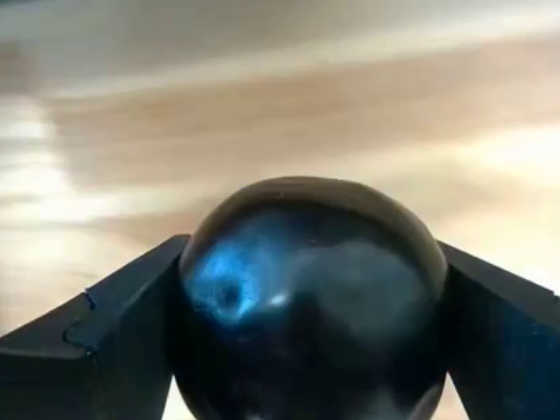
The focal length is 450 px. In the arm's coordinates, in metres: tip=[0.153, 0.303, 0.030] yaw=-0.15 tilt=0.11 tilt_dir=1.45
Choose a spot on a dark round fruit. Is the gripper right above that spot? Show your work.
Dark round fruit: pixel (308, 341)
Where the gripper would land: (305, 256)
Error right in the picture: about -0.003 m
Error up in the picture: about 0.002 m
Picture right, in the arm's axes = (cos(yaw), sin(yaw)) = (cos(-0.15), sin(-0.15)) = (0.989, -0.149)
Picture up, in the arm's axes = (-sin(yaw), cos(yaw)) = (0.149, 0.989)
Move = error right * picture right + error up * picture up = -0.003 * (0.989, -0.149) + 0.002 * (0.149, 0.989) = (-0.003, 0.002) m
New position = tip + move = (0.153, 0.303) + (-0.003, 0.002) = (0.150, 0.305) m
Length of the move = sqrt((-0.003)^2 + 0.002^2) = 0.004 m
Lined up (within 0.02 m)? 0.004 < 0.02, so yes
